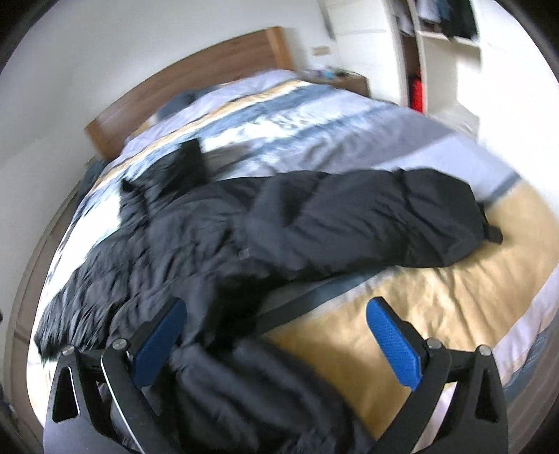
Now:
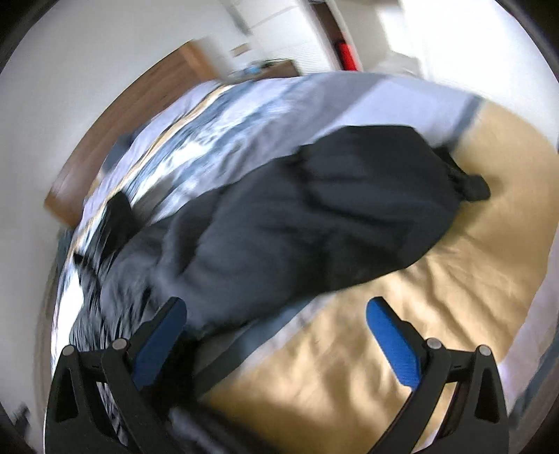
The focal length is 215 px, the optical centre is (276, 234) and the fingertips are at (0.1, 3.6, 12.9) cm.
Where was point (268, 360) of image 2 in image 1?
[339, 309]
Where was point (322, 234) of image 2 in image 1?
[408, 227]
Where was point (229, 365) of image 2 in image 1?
[300, 309]
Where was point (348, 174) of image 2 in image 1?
[430, 198]
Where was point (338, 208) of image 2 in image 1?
[420, 216]
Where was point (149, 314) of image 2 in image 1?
[229, 253]
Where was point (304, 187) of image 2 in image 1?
[405, 196]
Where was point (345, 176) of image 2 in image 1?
[428, 198]
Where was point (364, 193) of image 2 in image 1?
[436, 212]
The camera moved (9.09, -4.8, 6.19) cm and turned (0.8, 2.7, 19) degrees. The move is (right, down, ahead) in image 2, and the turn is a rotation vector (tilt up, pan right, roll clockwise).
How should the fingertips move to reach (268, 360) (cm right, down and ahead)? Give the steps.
In image 1: (339, 309)
Lens distortion: too large to triangulate
Estimated depth ≈ 16.7 cm
Right of the camera ≈ -0.7 cm
Down from the camera ≈ 11.2 cm
Offset = (right, down, depth) - fingertips = (-0.7, 11.2, 16.7) - (0.1, 3.6, 12.9) = (-0.8, 7.6, 3.8) cm
Between the fingers? no
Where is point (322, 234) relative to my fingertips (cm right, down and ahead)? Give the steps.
In image 1: (408, 227)
Lens distortion: too large to triangulate
Estimated depth ≈ 14.0 cm
Right of the camera = (x - centre x) × depth / focal length = (322 - 276) × 14.0 / 215 = 3.0 cm
Down from the camera = (y - centre y) × depth / focal length = (234 - 234) × 14.0 / 215 = 0.0 cm
Offset = (right, down, depth) - fingertips = (3.0, 0.0, 14.0) - (0.1, 3.6, 12.9) = (2.9, -3.6, 1.1) cm
Between the fingers? no
